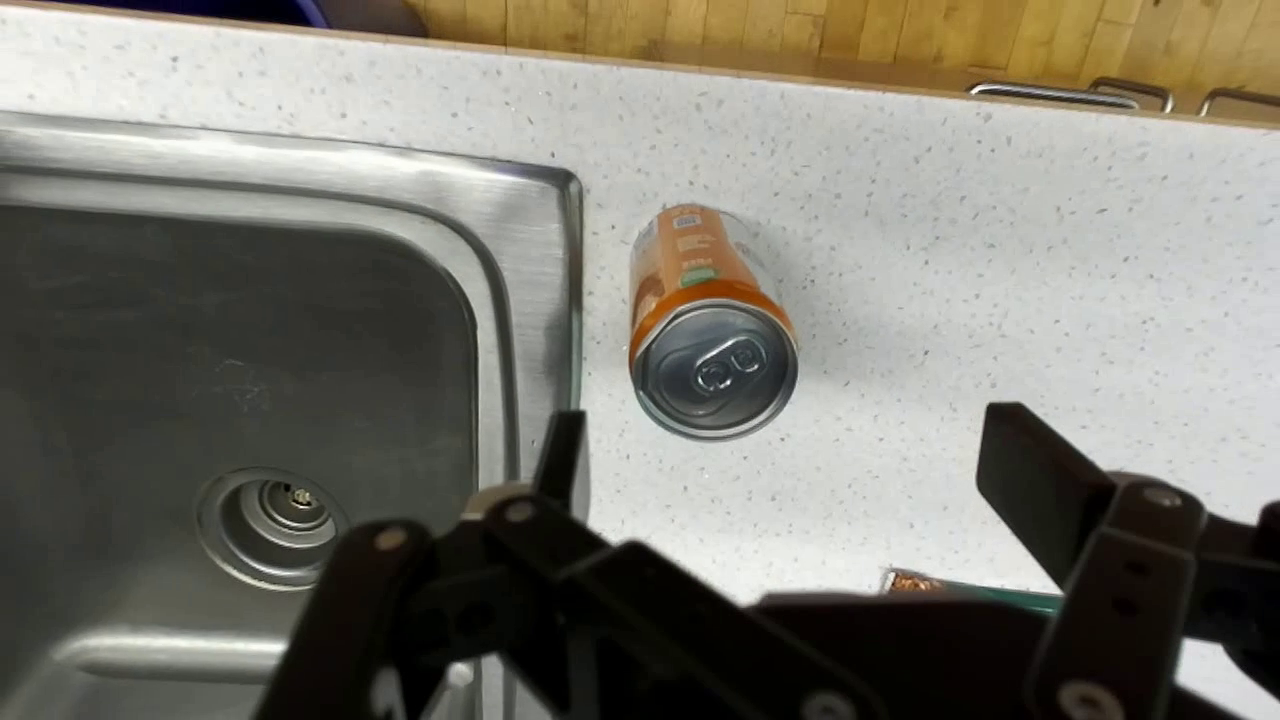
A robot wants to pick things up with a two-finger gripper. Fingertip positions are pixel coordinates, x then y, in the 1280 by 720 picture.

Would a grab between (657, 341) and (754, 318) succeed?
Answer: No

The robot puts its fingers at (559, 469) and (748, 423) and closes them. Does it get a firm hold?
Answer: No

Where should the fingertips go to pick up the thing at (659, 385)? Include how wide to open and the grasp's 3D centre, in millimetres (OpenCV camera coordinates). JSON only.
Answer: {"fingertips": [[602, 352], [811, 307]], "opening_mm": 78, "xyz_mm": [22, -8, 267]}

